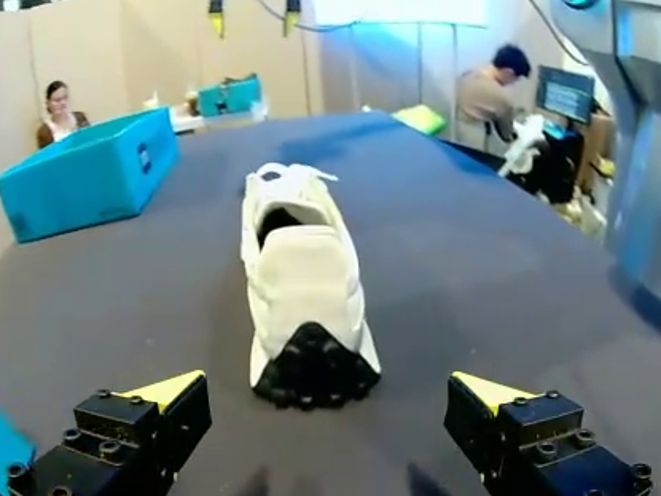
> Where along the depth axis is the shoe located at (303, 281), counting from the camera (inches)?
6.6 in
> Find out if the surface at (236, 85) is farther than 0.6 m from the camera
yes
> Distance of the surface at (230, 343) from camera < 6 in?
no
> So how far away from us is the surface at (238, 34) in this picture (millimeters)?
2016 mm
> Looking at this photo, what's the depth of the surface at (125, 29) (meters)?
1.902 m
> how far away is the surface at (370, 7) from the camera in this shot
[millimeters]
1637 mm
